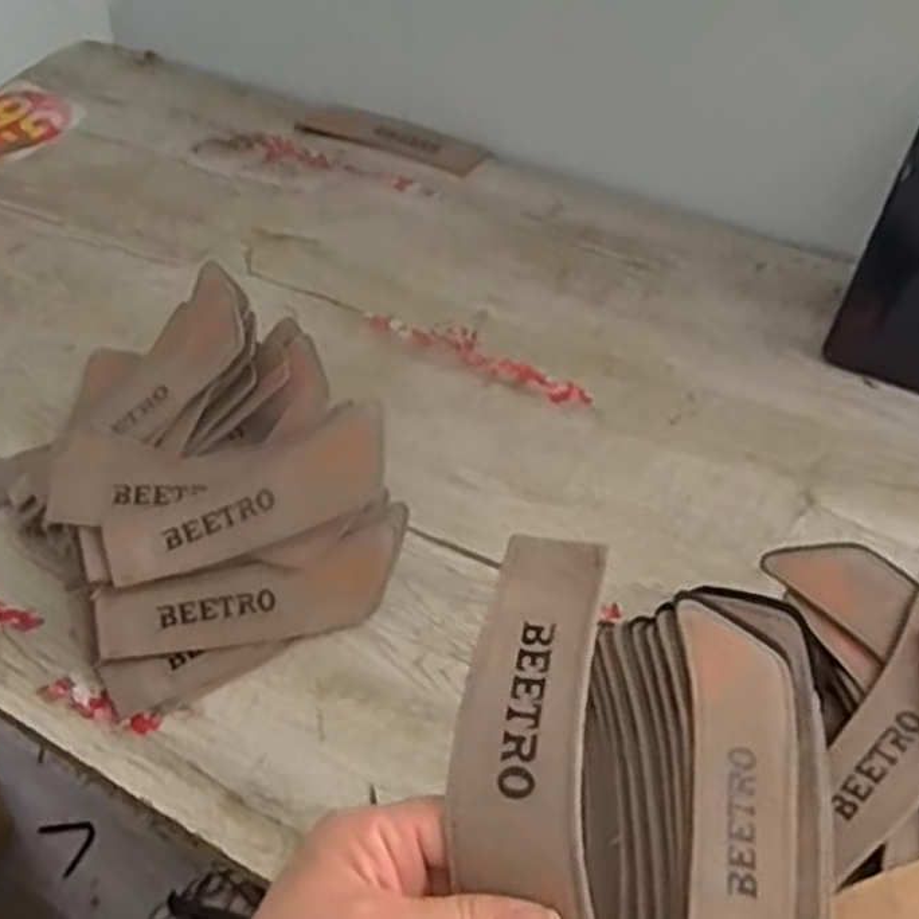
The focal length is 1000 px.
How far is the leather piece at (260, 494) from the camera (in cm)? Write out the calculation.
Endpoints: (110, 574), (383, 443)
Real span: about 15.8 cm
Span in the image = sqrt((383 - 110)^2 + (574 - 443)^2) = 303 px
Distance from the camera = focal length * real span / span in the image = 1000 * 15.8 / 303 = 52.1 cm
